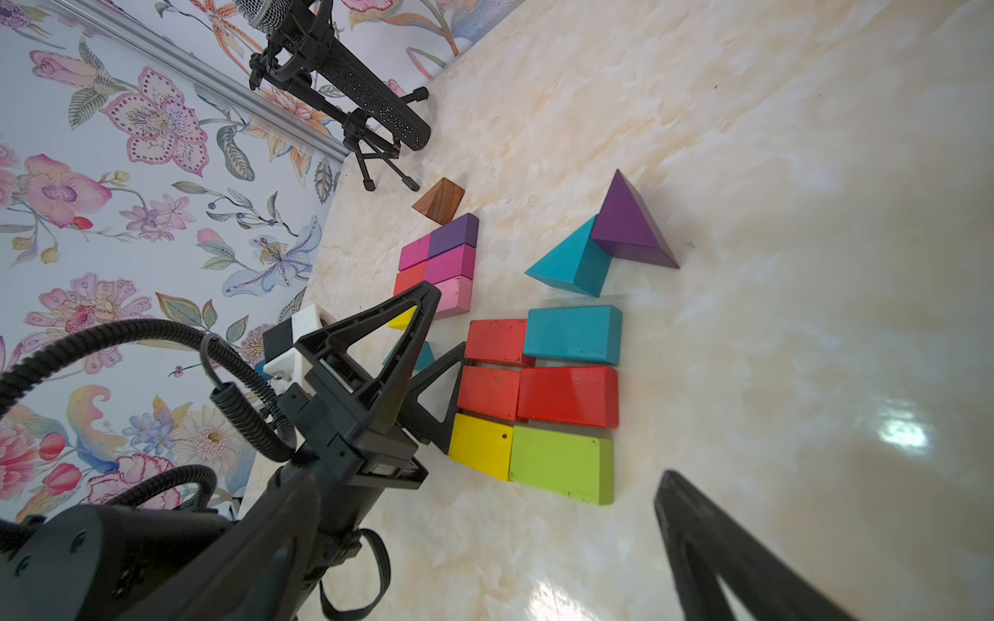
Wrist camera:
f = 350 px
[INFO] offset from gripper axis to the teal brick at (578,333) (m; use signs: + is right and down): [0.053, 0.021]
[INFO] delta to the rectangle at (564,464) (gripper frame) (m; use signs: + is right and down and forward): [0.042, 0.073, 0.070]
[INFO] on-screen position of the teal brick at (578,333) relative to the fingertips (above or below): above
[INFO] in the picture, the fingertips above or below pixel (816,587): above
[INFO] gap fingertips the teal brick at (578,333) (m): 0.127
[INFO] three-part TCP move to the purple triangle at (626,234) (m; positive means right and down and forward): [0.074, -0.033, 0.119]
